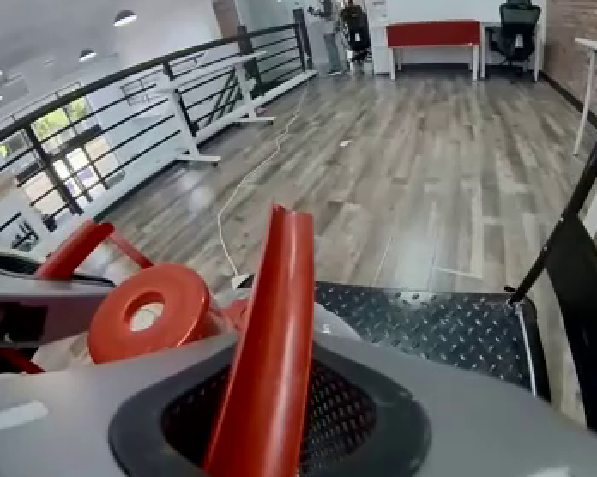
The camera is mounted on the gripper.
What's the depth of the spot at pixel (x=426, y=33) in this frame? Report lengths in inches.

Maybe 95.2 inches.

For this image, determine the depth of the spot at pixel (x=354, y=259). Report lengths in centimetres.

Looks like 106.9 centimetres.

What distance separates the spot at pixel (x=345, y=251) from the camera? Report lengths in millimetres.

I'd say 1108 millimetres.

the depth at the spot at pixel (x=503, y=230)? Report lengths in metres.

The camera is 0.991 metres from the spot at pixel (x=503, y=230).

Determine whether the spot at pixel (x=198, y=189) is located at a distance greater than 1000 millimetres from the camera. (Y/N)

Y

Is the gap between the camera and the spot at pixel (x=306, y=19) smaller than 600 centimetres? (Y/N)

Y

